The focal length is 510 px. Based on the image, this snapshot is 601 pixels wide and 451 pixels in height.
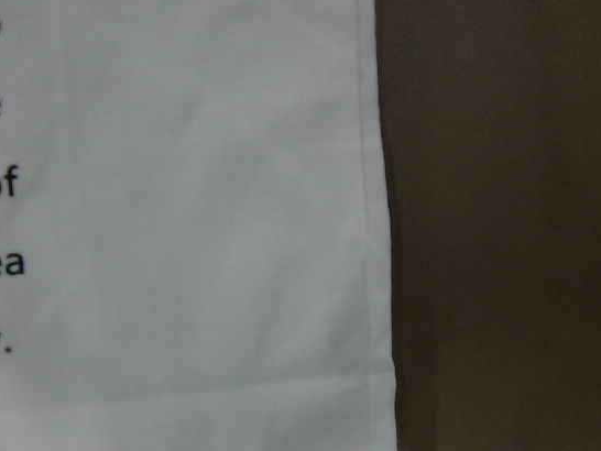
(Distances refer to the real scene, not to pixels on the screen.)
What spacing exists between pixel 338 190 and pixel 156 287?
2.40 inches

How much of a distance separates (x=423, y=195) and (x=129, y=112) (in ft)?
0.296

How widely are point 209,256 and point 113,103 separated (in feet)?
0.170

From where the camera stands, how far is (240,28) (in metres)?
0.147

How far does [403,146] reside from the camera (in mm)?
154

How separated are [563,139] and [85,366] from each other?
0.160m

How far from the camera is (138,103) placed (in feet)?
0.481

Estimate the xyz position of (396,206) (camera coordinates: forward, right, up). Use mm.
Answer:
(156, 29, 6)

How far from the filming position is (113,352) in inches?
5.94

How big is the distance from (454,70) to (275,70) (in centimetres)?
5.3

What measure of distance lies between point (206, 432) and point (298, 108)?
10.2 centimetres

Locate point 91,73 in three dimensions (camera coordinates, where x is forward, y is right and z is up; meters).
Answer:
(0.145, -0.059, 0.043)

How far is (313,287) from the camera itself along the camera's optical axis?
0.153 meters

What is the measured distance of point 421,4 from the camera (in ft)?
0.496

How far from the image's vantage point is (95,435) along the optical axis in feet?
0.499

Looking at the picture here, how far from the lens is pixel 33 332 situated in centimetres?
14.9

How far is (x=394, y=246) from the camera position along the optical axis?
6.16 inches

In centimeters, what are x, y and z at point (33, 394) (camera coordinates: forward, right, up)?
(15.0, -7.9, -5.0)
